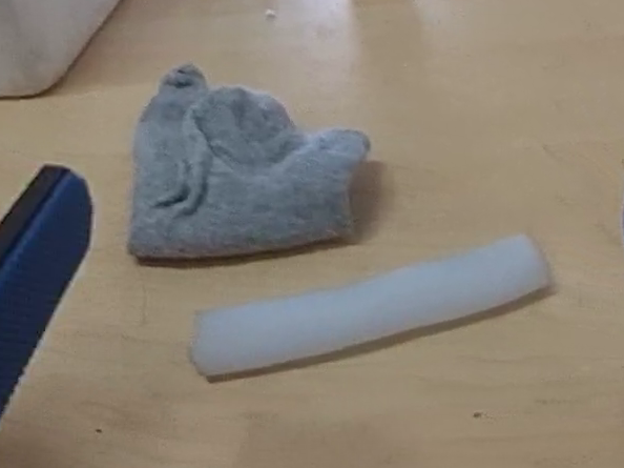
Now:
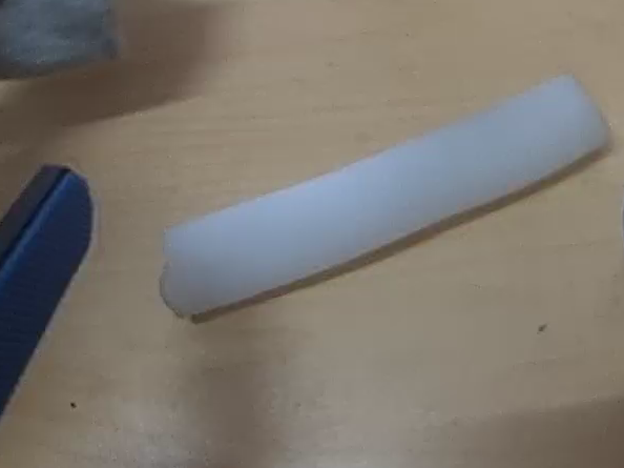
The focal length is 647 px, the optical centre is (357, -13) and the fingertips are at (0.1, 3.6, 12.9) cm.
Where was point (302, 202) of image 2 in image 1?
[308, 305]
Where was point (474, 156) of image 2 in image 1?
[444, 285]
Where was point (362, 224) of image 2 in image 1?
[352, 324]
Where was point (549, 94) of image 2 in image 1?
[509, 247]
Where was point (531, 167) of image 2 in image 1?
[487, 298]
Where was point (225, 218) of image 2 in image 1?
[246, 310]
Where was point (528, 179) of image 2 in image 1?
[485, 306]
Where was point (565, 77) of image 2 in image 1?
[523, 236]
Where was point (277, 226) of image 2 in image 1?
[286, 320]
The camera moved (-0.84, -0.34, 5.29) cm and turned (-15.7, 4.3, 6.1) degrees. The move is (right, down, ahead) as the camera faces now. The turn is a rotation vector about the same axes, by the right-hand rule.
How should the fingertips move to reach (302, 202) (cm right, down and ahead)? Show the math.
Same point in image 1: (308, 305)
Lens distortion: too large to triangulate
Depth by eye ≈ 14.3 cm
Right of the camera ≈ -1.3 cm
Down from the camera ≈ 4.9 cm
From the fingertips = (right, down, depth) − fingertips = (-1.3, 4.9, 14.3) − (0.1, 3.6, 12.9) = (-1.4, 1.3, 1.4) cm
Between the fingers? maybe
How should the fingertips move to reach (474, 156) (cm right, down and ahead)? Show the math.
Same point in image 1: (444, 285)
Lens distortion: too large to triangulate
Depth by eye ≈ 14.2 cm
Right of the camera ≈ 2.7 cm
Down from the camera ≈ 3.8 cm
From the fingertips = (right, down, depth) − fingertips = (2.7, 3.8, 14.2) − (0.1, 3.6, 12.9) = (2.6, 0.2, 1.3) cm
Between the fingers? maybe
